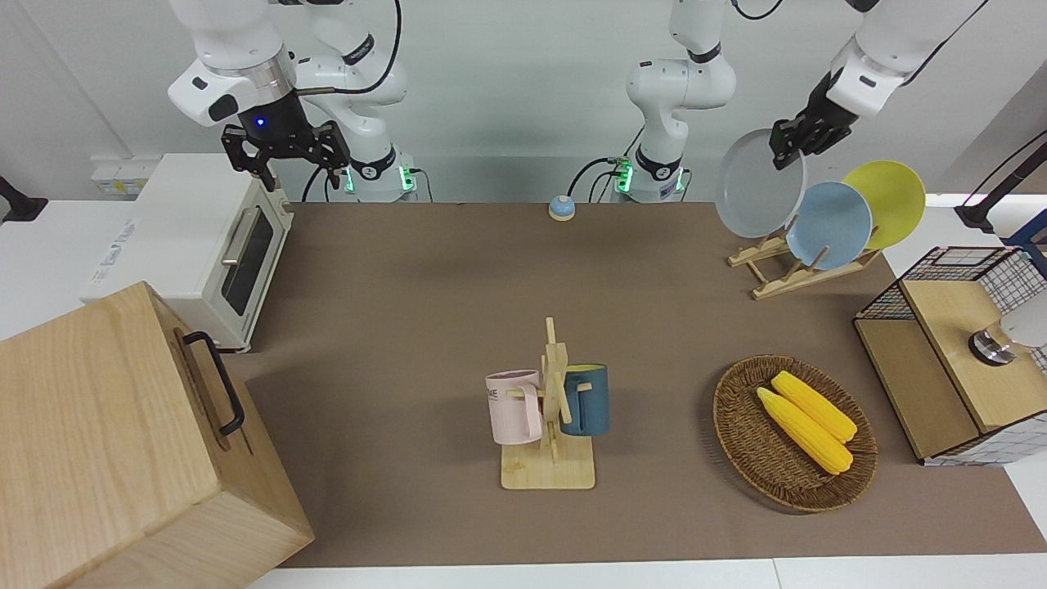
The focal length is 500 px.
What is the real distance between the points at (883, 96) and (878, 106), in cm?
1.5
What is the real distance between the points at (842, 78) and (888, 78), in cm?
5.6
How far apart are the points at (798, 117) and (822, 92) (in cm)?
4.7
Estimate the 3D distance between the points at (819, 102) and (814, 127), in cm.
4.5
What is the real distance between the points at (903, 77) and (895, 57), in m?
0.037
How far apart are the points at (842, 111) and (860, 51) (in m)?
0.083
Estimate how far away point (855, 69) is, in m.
0.639
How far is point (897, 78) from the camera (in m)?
0.633
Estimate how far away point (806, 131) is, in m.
0.757
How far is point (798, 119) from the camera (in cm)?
74.7
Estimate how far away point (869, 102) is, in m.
0.630
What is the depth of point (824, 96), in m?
0.704
